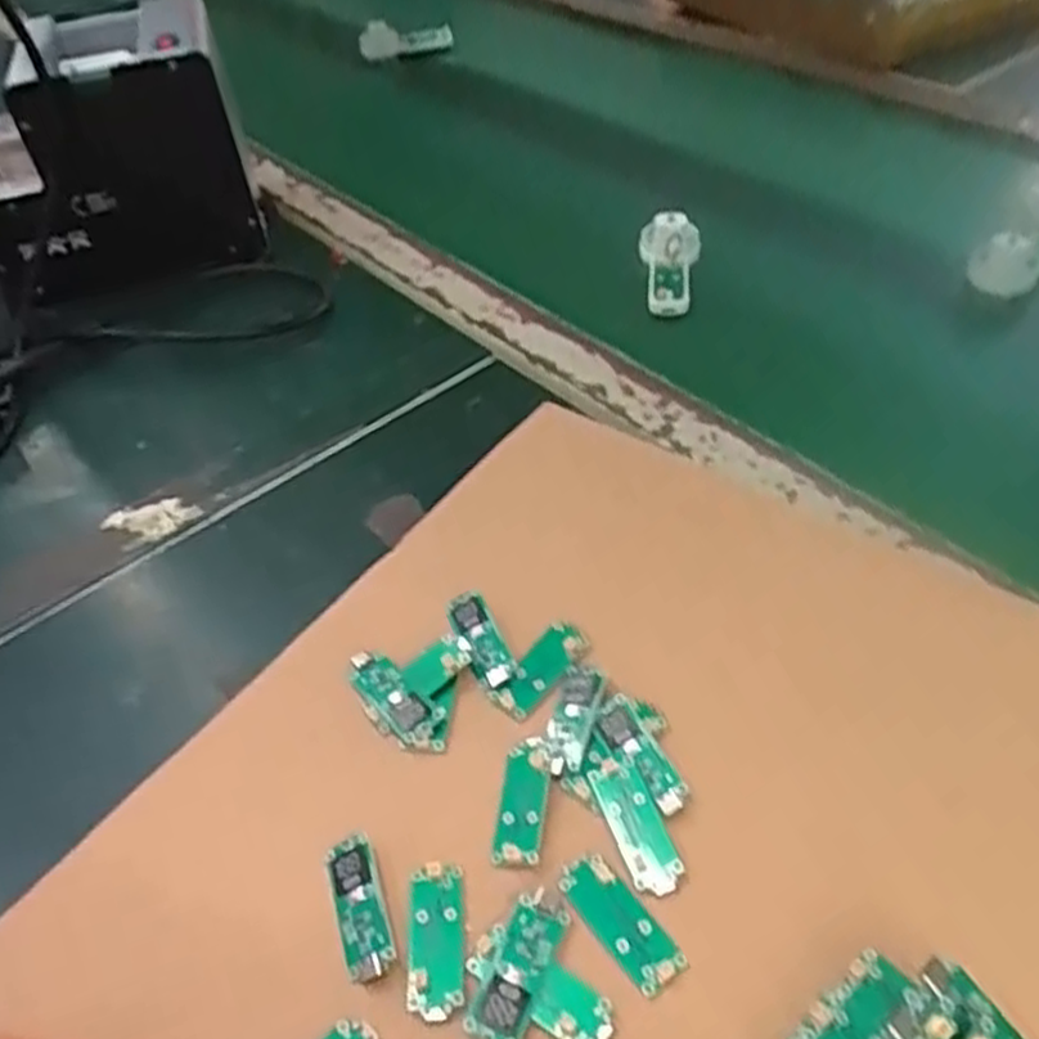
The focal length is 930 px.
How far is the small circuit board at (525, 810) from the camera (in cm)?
35.1
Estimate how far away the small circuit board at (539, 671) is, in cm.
39.3
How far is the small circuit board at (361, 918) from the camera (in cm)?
33.0
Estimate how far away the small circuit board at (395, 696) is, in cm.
38.7
